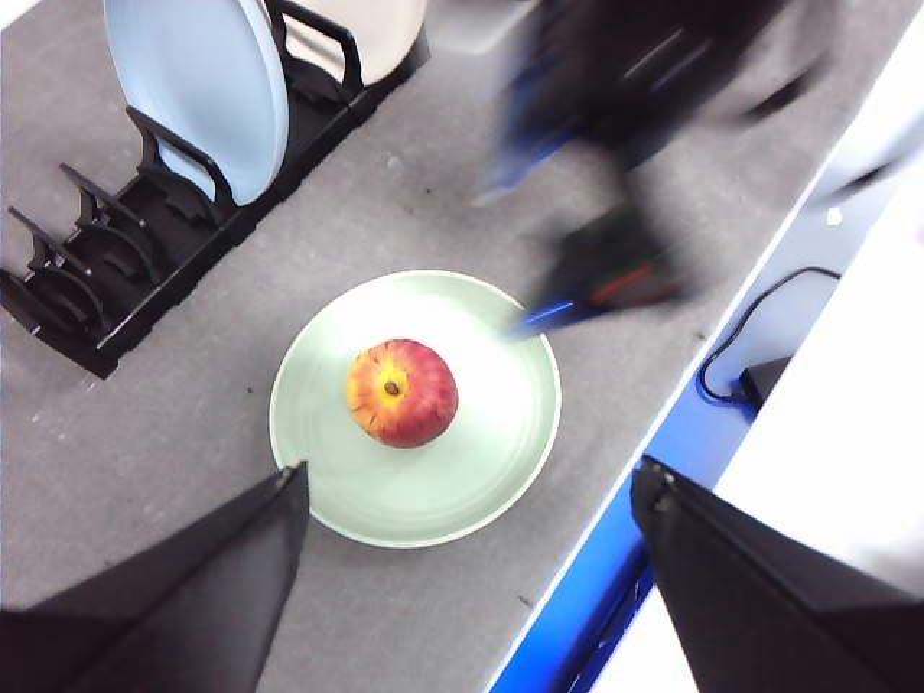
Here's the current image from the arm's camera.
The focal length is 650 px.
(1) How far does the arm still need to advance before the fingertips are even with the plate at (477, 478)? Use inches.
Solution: Something like 10.4 in.
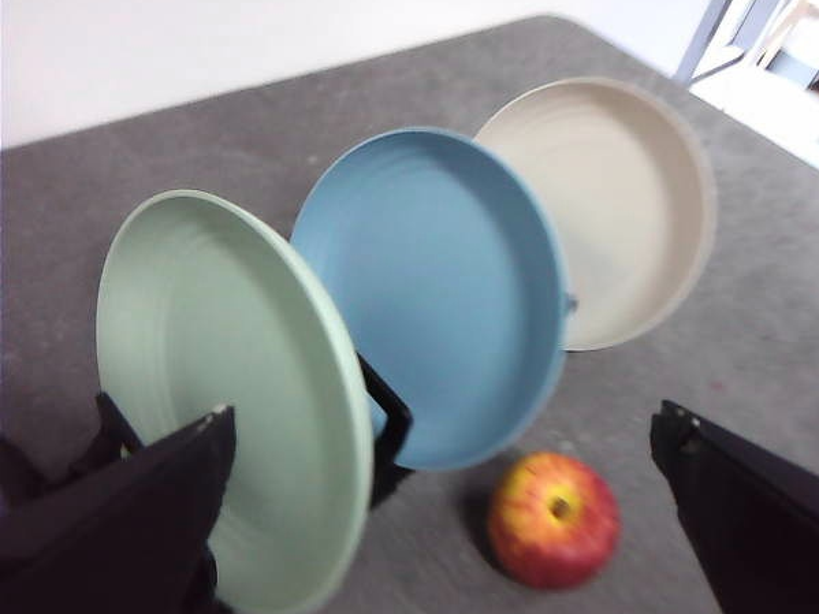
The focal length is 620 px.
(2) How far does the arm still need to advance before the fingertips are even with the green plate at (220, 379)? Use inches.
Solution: Something like 6.8 in.
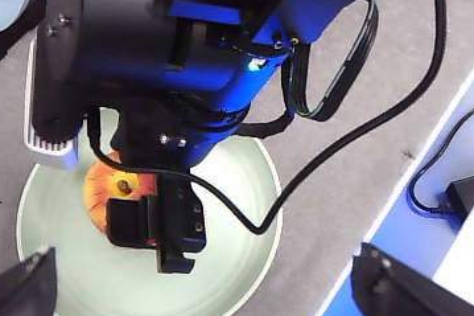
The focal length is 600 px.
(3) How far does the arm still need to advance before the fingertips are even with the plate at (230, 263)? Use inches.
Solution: Something like 10.6 in.
